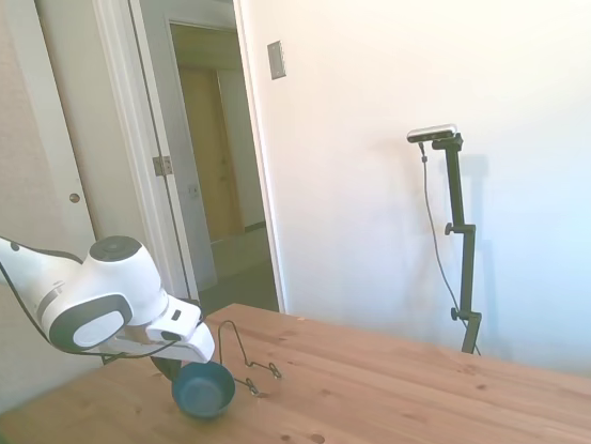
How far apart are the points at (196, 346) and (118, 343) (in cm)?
16.6
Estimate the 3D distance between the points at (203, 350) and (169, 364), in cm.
11.3
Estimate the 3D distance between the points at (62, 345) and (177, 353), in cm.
20.5
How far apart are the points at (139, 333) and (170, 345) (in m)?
0.07
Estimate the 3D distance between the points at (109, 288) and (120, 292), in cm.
1.7
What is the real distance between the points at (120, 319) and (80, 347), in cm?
6.2
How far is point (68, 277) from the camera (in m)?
0.61
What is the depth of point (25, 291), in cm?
61.8
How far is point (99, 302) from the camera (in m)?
0.58
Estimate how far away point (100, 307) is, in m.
0.58
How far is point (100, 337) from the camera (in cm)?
60.0
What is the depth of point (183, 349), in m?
0.73
